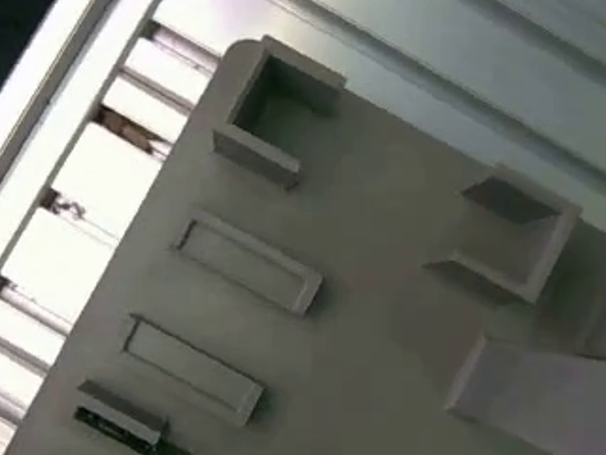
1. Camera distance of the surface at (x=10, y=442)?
Roughly 27.7 centimeters
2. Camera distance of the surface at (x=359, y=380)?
Roughly 29.2 centimeters
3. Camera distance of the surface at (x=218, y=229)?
Roughly 28.0 centimeters
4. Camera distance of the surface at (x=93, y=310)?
Roughly 28.4 centimeters
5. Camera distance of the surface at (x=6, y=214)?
Roughly 29.1 centimeters
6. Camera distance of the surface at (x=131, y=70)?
Roughly 30.2 centimeters
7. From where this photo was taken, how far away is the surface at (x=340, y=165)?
Roughly 29.9 centimeters
